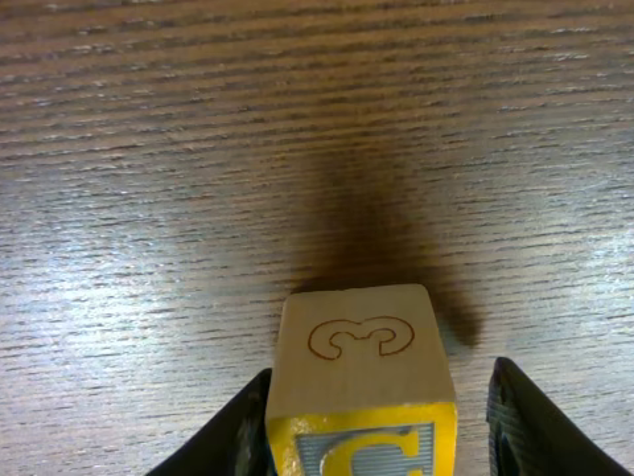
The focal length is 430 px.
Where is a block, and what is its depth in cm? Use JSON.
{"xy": [362, 410], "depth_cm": 6.8}
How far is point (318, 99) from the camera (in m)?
0.07
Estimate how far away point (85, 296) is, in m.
0.09
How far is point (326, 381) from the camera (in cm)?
7.2
